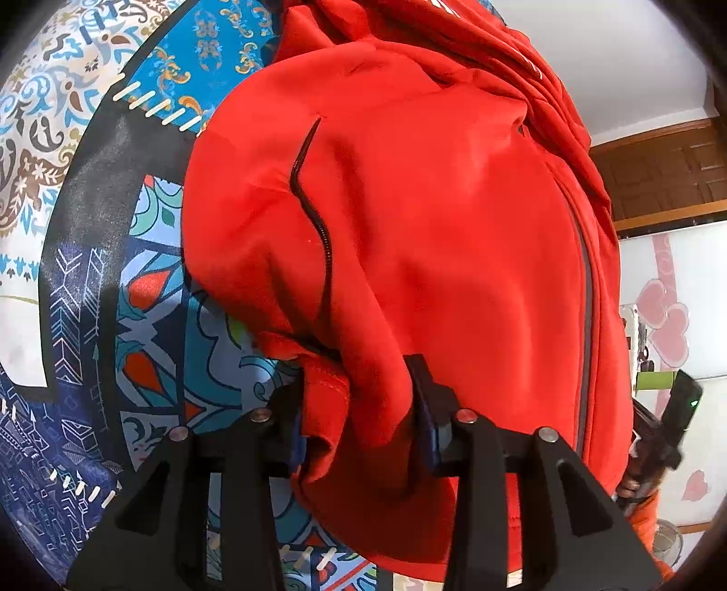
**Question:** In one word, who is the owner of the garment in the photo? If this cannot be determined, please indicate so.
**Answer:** Unknown

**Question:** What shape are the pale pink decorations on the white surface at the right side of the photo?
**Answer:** The pale pink decorations are heart-shaped.

**Question:** delta depth pixel (424, 212) vs pixel (356, 493)?
**Answer:** Pixel (424, 212) is farther from the camera than pixel (356, 493) by 2.6 centimeters.

**Question:** Does the camera see pixel (442, 178) at a greater distance than the spot at (326, 244)?
**Answer:** yes

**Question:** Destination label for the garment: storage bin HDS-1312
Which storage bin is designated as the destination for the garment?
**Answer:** The garment is designated for storage bin HDS-1312.

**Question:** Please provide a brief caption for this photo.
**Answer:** Gripper over a garment on patterned fabric

**Question:** Please tell me whether the large red zip jacket at (409, 227) or pixel (465, 432) is farther from the camera.
**Answer:** Between the large red zip jacket at (409, 227) and pixel (465, 432), the greater distance from the camera belongs to the large red zip jacket at (409, 227).

